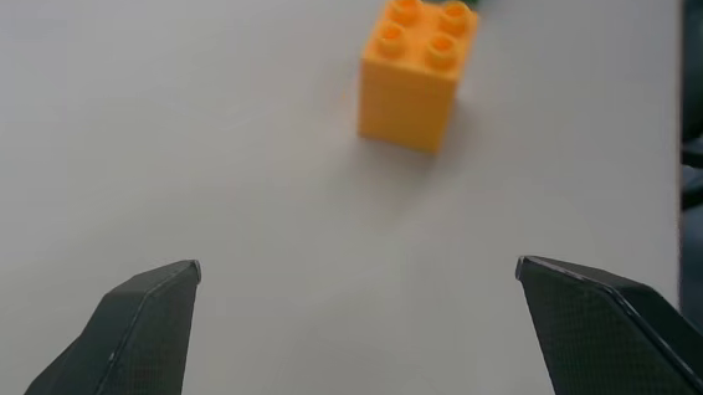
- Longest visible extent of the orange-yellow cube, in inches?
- 1.9 inches.
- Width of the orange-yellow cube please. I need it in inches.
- 1.2 inches.
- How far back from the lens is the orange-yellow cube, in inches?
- 6.2 inches.
